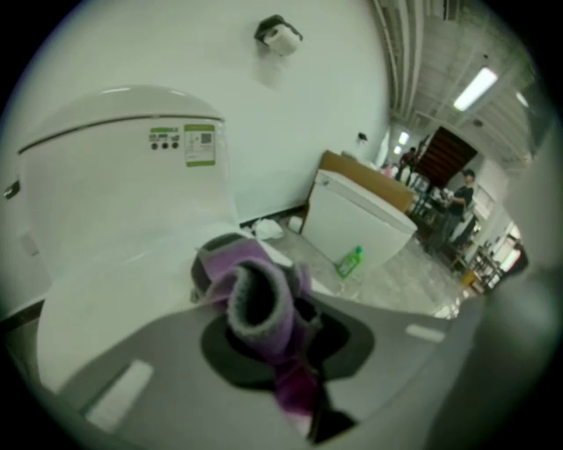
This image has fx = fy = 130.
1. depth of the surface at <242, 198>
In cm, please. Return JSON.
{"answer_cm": 70.2}
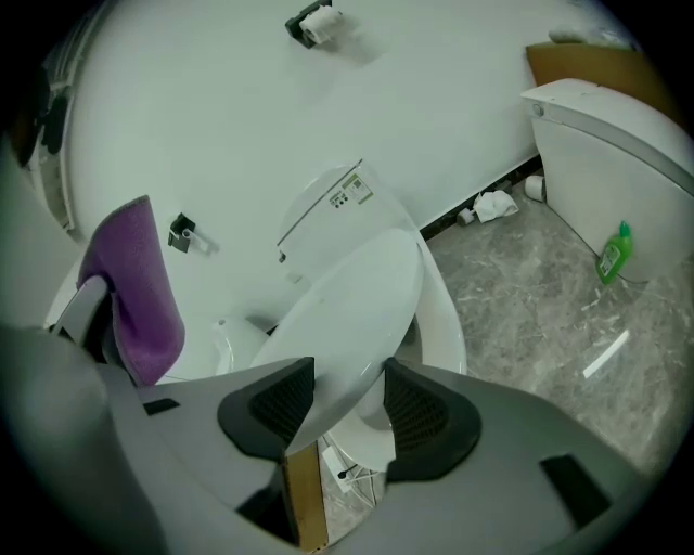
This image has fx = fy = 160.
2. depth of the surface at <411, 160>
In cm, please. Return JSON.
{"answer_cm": 56.1}
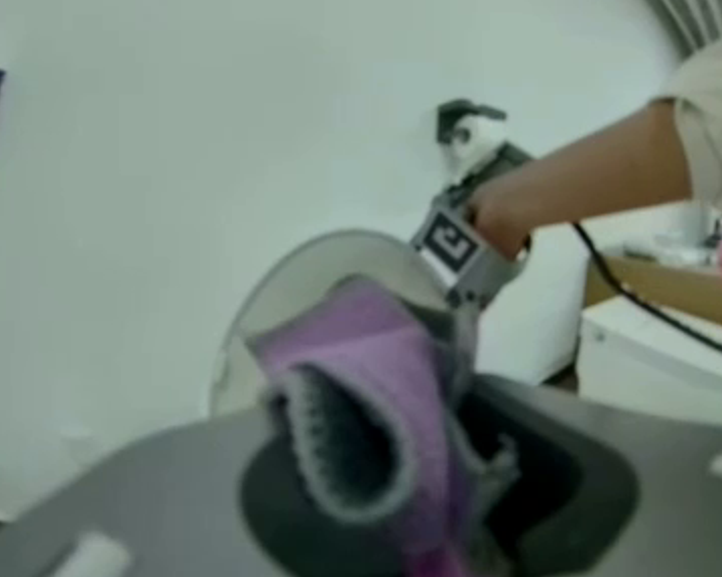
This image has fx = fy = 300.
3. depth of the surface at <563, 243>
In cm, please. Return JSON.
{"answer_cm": 98.9}
